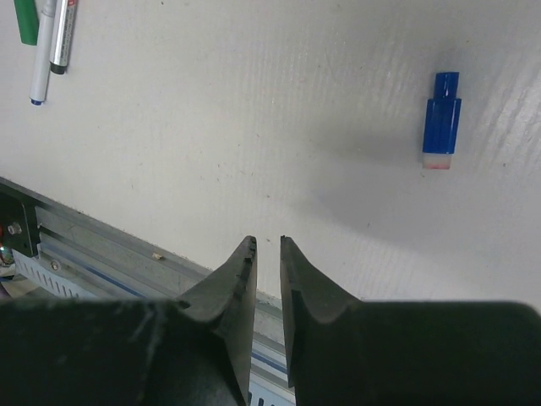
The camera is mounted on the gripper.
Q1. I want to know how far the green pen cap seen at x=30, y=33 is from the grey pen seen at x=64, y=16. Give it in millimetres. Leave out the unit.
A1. 41

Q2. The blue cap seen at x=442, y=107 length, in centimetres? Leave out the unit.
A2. 3.3

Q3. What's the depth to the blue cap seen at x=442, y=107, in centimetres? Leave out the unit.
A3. 13.5

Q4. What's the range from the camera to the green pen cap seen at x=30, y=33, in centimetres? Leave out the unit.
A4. 23.7

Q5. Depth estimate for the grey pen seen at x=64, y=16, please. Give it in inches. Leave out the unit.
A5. 8.6

